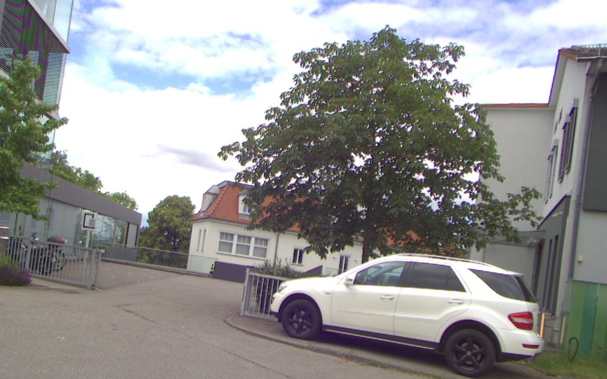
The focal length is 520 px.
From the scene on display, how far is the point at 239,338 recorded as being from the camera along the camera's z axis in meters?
9.11

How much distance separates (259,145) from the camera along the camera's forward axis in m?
13.8

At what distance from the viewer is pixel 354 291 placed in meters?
9.38

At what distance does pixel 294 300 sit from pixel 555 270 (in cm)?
1041

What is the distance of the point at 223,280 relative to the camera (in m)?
28.2

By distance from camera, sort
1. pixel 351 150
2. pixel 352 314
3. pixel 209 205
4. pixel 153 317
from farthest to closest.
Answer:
pixel 209 205 > pixel 351 150 > pixel 153 317 > pixel 352 314

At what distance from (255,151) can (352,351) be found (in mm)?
6723

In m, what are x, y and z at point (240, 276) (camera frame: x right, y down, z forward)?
(-3.51, 4.63, 28.45)

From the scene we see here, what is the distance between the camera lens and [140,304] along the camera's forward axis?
12094 millimetres

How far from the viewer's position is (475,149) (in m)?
11.5

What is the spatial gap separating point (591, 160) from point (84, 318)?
13.8 m

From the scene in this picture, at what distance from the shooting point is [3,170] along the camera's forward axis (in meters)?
11.5

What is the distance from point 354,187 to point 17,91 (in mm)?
8463

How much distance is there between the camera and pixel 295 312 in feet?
32.3

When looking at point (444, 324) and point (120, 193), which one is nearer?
point (444, 324)

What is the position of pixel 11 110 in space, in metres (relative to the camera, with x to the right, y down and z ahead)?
(-6.96, -1.84, 11.91)

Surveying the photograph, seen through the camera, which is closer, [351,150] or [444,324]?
[444,324]

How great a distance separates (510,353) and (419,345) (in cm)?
132

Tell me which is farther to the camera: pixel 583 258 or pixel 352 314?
pixel 583 258

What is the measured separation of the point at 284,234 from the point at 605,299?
7.42m

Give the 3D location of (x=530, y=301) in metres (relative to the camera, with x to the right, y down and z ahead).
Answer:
(3.42, 1.68, 8.43)

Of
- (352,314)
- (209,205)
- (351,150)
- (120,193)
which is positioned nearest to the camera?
(352,314)

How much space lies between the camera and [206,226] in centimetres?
3996
